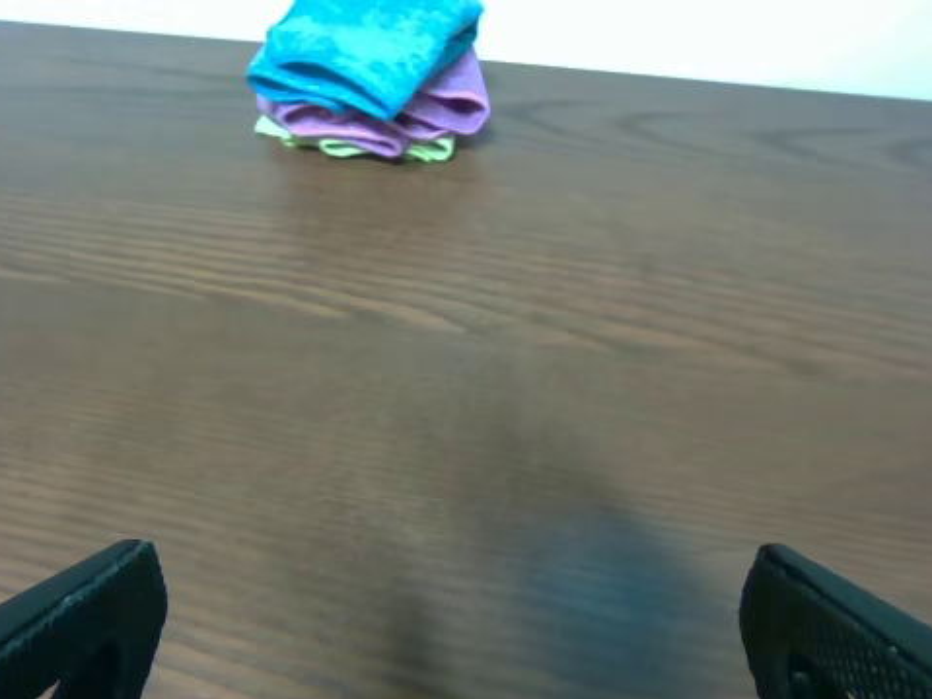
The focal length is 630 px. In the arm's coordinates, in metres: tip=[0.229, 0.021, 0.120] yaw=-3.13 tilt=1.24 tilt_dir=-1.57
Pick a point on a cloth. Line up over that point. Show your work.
Cloth: at (351, 55)
Spot straight below the gripper: below the image
Offset right in the image ≈ -0.059 m
Offset up in the image ≈ 0.354 m
Image right, in the arm's axes = (cos(yaw), sin(yaw)) = (cos(-3.13), sin(-3.13)) = (-1.000, -0.012)
Image up, in the arm's axes = (-sin(yaw), cos(yaw)) = (0.012, -1.000)
Move = offset right × image right + offset up × image up = -0.059 × (-1.000, -0.012) + 0.354 × (0.012, -1.000) = (0.063, -0.353) m
Target = tip + move = (0.229, 0.021) + (0.063, -0.353) = (0.292, -0.332) m
Distance to move = √(0.063² + (-0.353)²) = 0.359 m
Lined up to begin with (within 0.02 m)? 0.359 ≥ 0.02, so no
